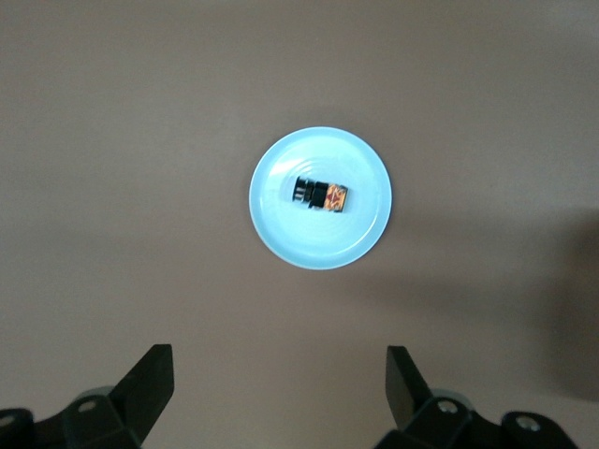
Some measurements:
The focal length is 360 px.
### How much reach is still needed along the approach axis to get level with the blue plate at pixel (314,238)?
13 in

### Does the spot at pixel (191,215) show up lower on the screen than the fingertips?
No

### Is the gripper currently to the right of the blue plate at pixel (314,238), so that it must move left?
No

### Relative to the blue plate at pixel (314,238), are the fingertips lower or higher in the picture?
Lower

